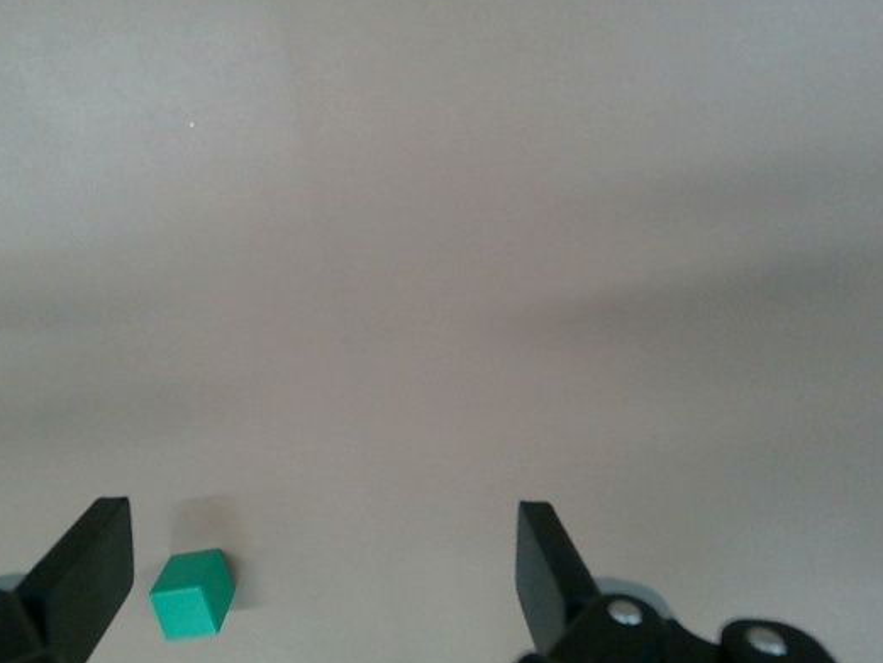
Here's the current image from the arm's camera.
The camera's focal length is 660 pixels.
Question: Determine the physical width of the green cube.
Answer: Somewhere near 0.070 m.

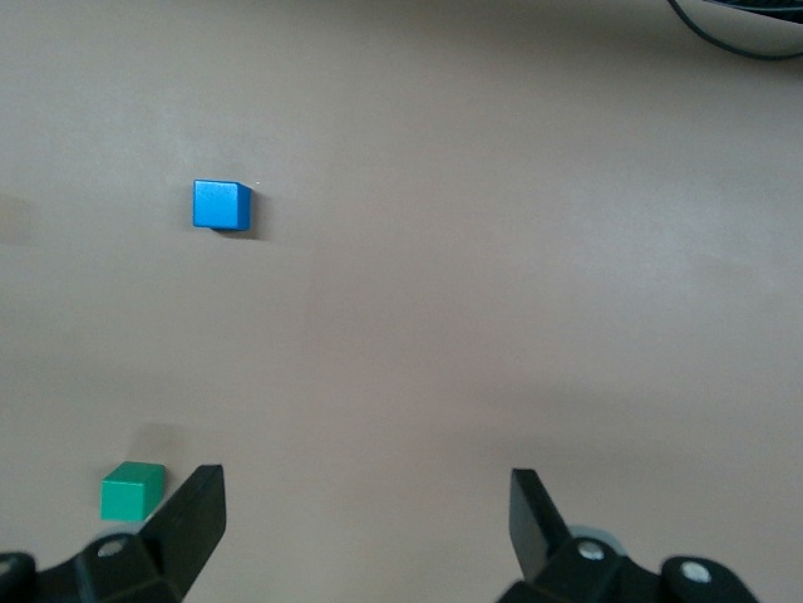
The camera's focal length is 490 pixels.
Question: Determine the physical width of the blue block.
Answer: Somewhere near 0.063 m.

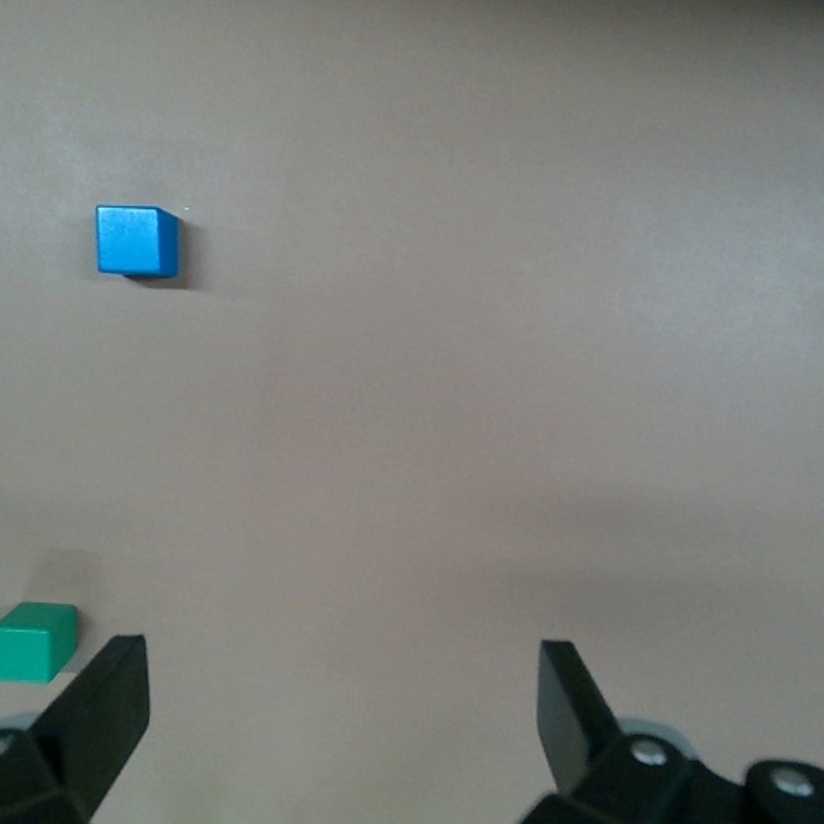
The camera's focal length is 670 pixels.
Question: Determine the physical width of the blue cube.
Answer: Somewhere near 0.064 m.

